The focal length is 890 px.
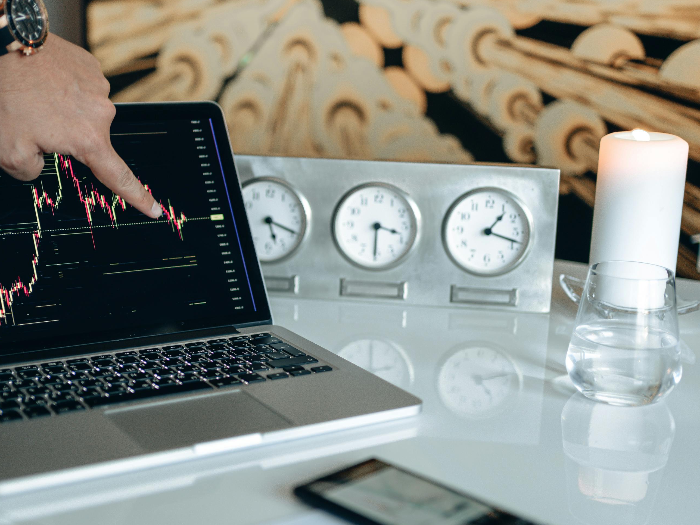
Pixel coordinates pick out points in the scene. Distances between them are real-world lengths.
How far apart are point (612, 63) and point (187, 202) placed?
726 millimetres

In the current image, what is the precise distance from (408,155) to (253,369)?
775mm

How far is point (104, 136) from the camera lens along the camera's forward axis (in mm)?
930

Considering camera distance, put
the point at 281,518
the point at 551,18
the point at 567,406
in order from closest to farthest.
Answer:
1. the point at 281,518
2. the point at 567,406
3. the point at 551,18

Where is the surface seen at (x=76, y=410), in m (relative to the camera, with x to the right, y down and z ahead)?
(-0.23, 0.12, 0.73)

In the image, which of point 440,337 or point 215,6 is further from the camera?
point 215,6

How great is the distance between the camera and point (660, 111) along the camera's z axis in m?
1.37

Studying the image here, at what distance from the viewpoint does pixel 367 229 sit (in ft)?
3.78

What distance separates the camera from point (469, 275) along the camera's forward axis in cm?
115

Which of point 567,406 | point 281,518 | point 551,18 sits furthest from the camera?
point 551,18

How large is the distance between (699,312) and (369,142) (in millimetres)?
627

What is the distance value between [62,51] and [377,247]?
454mm

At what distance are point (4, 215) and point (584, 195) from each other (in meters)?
0.90

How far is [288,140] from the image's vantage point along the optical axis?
1.61 m

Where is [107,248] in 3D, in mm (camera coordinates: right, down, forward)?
(-262, -16, 952)

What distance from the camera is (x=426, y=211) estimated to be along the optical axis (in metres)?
1.14

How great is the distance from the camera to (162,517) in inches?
23.5

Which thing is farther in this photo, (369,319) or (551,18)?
(551,18)

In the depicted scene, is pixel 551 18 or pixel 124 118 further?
pixel 551 18

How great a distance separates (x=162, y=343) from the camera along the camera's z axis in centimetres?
92

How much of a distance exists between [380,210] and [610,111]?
471 mm

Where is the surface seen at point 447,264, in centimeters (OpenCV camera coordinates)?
(12, 0, 115)

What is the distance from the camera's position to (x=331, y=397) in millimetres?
790
